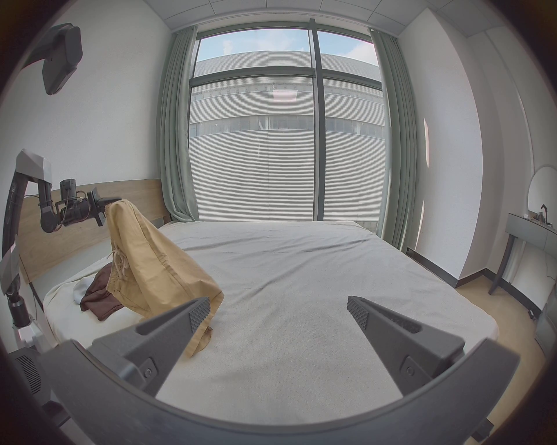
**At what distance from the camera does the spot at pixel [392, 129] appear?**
approx. 1151 millimeters

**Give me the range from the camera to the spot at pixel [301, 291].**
approx. 515 millimeters

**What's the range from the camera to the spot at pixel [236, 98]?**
approx. 1300 millimeters

